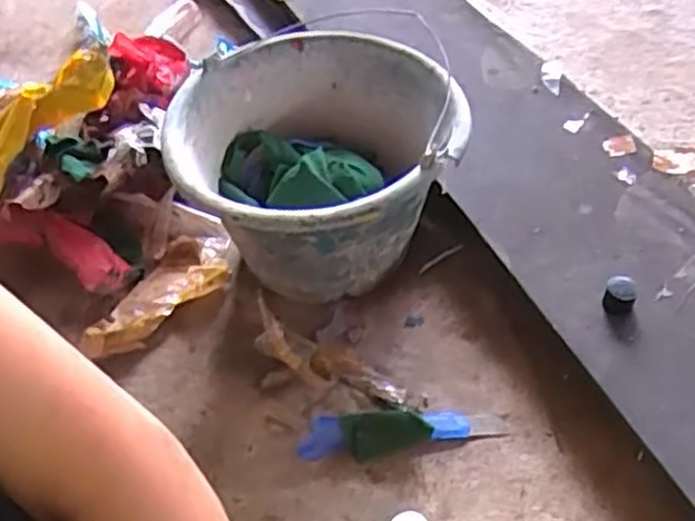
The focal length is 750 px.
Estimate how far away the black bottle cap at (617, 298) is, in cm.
60.8
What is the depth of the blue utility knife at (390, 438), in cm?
58.5
